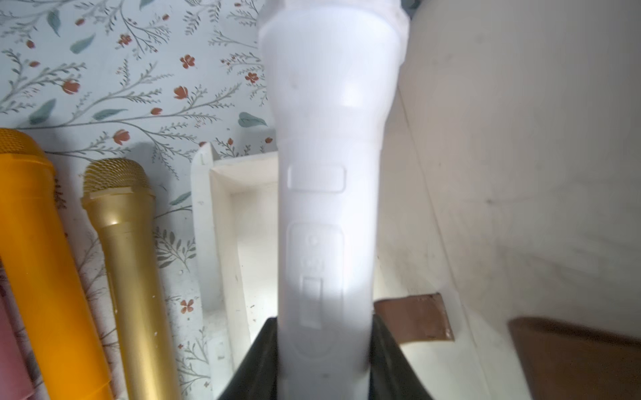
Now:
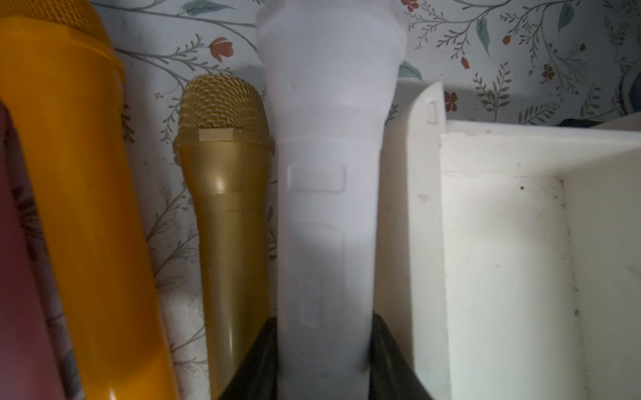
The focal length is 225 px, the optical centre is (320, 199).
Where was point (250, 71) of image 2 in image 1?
[143, 146]
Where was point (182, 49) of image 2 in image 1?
[94, 143]
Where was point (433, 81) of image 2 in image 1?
[274, 124]
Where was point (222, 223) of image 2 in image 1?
[115, 243]
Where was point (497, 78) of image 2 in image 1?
hidden
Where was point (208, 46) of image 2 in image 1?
[112, 137]
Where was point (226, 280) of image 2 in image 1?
[121, 276]
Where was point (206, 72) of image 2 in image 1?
[111, 154]
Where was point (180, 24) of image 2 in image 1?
[92, 127]
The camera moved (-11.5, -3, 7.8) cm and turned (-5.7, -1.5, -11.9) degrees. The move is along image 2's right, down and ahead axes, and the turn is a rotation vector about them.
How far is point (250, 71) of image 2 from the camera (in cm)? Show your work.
In image 1: (143, 146)
Lens distortion: small, but non-square pixels can throw off triangulation
Estimated depth ≈ 15.3 cm
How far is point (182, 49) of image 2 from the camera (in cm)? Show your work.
In image 1: (94, 143)
Lens distortion: small, but non-square pixels can throw off triangulation
Estimated depth ≈ 14.6 cm
